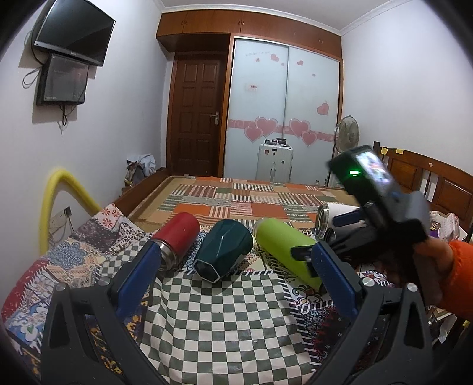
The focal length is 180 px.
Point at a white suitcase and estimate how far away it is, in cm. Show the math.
Location: (275, 158)
Endpoints: (257, 160), (291, 164)
Size in the image = √((291 - 257)² + (164 - 160)²) = 34 px
Real size ≈ 34.6 cm
Depth = focal length · real size / size in the image = 180 · 34.6 / 34 = 183.2 cm
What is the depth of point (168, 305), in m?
0.19
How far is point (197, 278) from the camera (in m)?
0.24
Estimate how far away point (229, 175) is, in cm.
223.4
